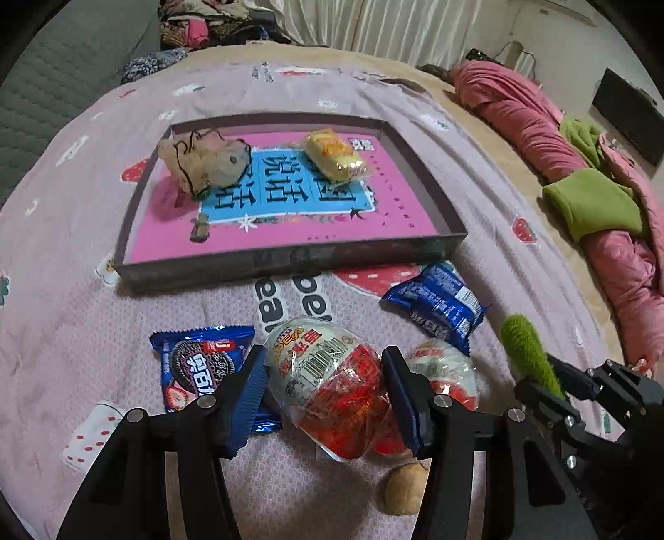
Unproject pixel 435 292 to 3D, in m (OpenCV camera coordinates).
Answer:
(0.077, 0.016, 0.180)

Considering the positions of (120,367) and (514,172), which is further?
(514,172)

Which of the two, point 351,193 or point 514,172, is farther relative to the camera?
point 514,172

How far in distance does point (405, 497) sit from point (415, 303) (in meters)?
0.131

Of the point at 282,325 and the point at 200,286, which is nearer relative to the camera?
the point at 282,325

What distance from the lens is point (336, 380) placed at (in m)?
0.097

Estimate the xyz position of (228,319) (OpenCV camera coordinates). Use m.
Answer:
(-0.073, 0.034, 0.168)

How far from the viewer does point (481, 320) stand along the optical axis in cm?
18.0

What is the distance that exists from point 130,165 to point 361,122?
325mm

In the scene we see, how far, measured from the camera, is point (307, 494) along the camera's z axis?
104 mm

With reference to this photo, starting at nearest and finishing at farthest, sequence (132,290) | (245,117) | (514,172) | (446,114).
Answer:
1. (132,290)
2. (245,117)
3. (514,172)
4. (446,114)

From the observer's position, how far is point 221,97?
0.358 m

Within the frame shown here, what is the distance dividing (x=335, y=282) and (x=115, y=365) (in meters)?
0.181

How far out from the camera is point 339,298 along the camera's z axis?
0.629 feet

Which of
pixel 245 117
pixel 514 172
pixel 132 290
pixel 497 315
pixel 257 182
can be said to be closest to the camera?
pixel 132 290

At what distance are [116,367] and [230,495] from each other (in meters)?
0.115

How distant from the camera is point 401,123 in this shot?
0.385 metres

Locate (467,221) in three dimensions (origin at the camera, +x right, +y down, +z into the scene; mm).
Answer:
(159, -59, 269)

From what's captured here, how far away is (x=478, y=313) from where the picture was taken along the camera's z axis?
0.584ft

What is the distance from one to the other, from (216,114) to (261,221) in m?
0.247

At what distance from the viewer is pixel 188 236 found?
7.74 inches

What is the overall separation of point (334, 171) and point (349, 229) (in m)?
0.068

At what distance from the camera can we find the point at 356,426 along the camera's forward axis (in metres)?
0.093
